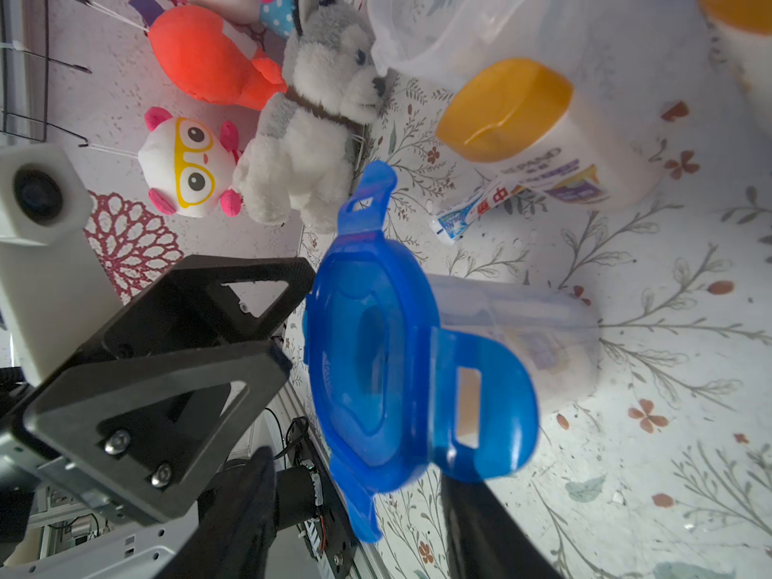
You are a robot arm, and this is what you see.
In the comparison of the toothpaste tube and the plush husky, the gripper's nearest is the toothpaste tube.
